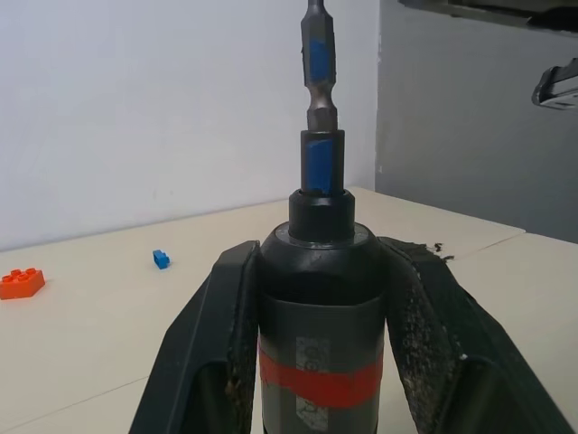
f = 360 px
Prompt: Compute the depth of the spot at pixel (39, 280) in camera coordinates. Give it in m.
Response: Approximately 0.433 m.

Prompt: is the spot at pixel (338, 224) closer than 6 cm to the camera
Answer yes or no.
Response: No.

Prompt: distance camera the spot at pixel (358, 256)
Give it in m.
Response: Approximately 0.082 m.

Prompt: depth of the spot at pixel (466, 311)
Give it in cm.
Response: Approximately 6.4 cm.

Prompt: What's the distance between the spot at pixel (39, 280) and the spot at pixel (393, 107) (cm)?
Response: Approximately 80.0 cm.

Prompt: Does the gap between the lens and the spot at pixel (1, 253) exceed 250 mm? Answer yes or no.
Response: Yes.

